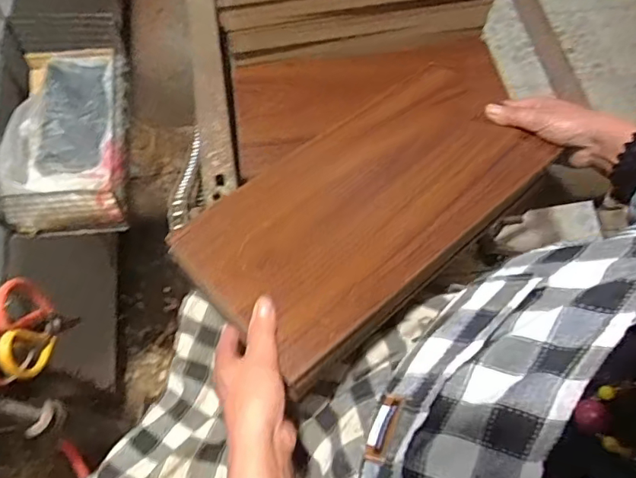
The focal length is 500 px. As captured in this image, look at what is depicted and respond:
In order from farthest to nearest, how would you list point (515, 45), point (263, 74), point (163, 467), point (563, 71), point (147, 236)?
point (515, 45) > point (147, 236) > point (563, 71) > point (263, 74) > point (163, 467)

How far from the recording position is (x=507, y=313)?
1.006 feet

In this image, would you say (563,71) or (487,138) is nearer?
(487,138)

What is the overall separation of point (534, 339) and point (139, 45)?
1.83m

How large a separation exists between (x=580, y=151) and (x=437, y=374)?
0.35 metres

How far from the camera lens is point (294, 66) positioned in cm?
74.3

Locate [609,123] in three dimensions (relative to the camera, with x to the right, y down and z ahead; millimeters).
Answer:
(297, -117, 512)

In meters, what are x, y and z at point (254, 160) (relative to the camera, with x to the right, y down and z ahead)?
(-0.085, -0.105, 0.671)

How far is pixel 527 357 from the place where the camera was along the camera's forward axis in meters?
0.28

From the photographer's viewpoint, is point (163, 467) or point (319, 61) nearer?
point (163, 467)

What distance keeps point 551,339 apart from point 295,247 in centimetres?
25.5

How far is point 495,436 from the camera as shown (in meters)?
0.25

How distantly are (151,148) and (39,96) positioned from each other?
33.75 inches

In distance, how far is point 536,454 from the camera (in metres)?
0.23

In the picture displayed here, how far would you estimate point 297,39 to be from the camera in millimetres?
740

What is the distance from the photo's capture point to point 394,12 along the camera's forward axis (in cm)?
73.6

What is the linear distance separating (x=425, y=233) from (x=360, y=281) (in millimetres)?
84

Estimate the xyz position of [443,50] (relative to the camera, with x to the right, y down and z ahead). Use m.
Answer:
(0.192, -0.287, 0.766)

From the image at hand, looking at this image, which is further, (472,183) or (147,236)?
(147,236)

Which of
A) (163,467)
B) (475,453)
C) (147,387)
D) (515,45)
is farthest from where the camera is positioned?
(515,45)

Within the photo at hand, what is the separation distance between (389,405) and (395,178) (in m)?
0.27

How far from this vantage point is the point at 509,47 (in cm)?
193.6

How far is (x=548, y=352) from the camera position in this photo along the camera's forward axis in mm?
274
